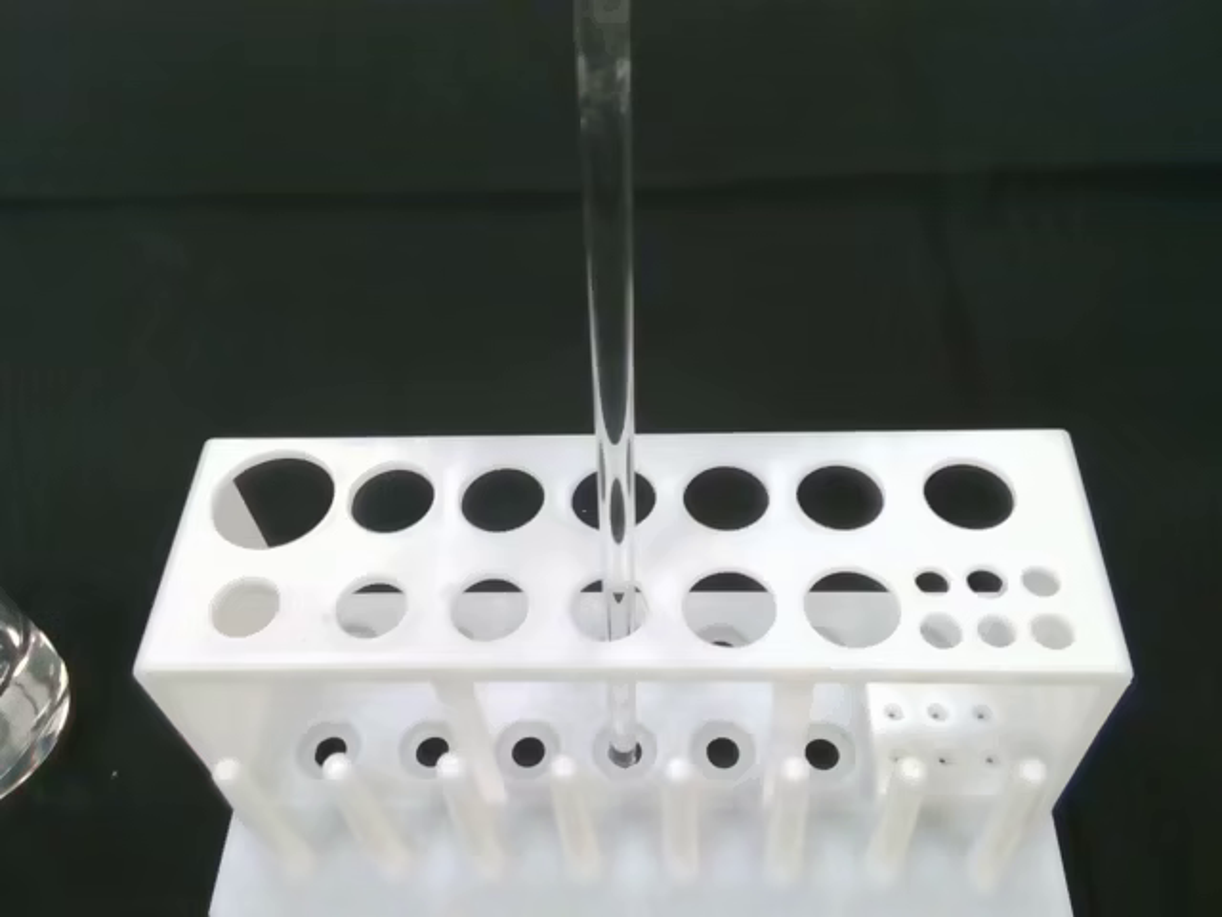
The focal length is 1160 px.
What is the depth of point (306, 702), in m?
0.35
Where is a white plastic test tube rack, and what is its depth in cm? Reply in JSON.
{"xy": [888, 679], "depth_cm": 26.6}
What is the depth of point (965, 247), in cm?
47.4
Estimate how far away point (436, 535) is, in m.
0.29
